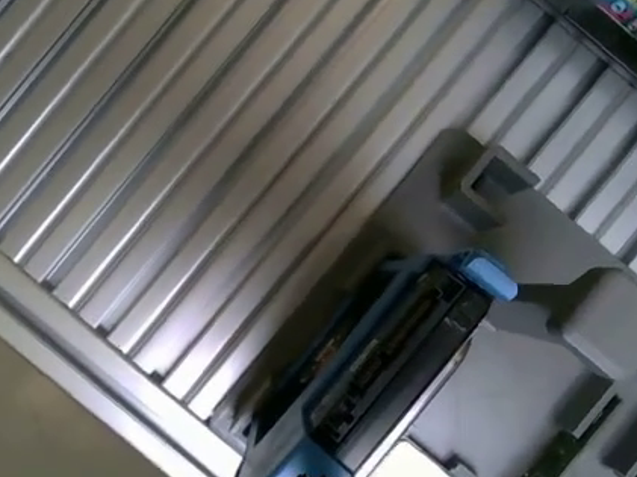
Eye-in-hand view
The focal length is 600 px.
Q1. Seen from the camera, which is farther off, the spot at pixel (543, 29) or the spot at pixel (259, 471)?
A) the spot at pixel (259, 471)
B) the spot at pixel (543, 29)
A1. B

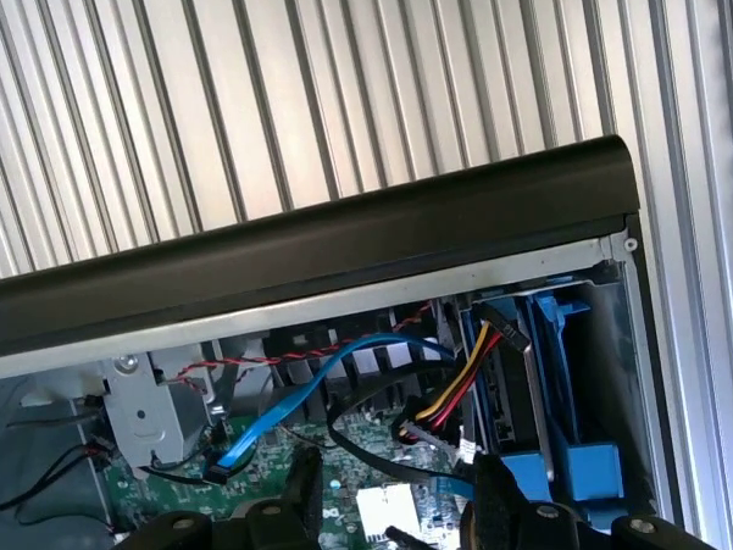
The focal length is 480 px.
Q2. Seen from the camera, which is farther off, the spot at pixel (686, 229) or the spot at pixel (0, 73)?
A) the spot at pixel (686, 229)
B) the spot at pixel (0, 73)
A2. B

